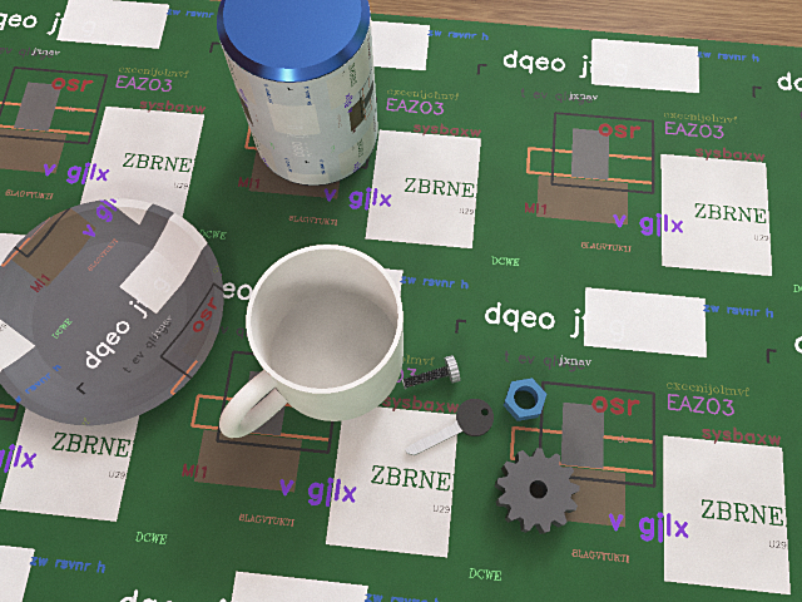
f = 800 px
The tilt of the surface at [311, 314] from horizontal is 0 deg.
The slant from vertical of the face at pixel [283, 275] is 0 deg.
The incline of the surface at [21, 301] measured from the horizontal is 24 deg.
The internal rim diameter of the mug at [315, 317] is 70 millimeters.
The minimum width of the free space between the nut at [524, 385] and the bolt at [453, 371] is 26 millimeters.
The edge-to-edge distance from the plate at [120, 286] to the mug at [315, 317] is 26 millimeters.
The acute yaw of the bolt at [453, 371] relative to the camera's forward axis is 74 deg.
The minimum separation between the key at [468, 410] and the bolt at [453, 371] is 11 millimeters.
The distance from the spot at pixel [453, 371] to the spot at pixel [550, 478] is 73 millimeters.
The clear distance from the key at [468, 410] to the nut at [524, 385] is 7 millimeters.
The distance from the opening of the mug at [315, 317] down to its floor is 58 millimeters.
